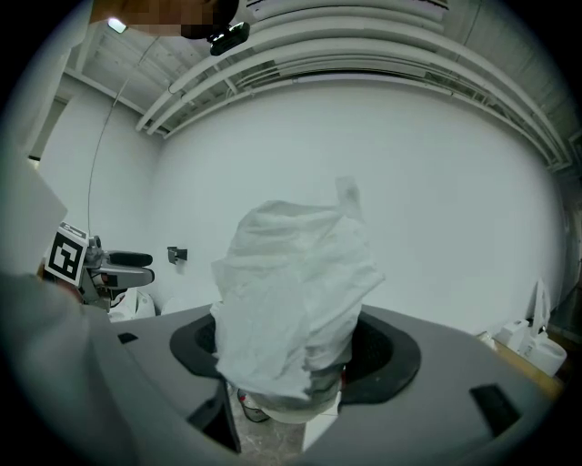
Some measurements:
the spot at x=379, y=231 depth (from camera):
0.632m
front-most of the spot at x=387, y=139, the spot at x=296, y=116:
the spot at x=387, y=139
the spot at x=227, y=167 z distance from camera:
0.938m
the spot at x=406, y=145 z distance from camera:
0.598m
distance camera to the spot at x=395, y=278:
0.590m
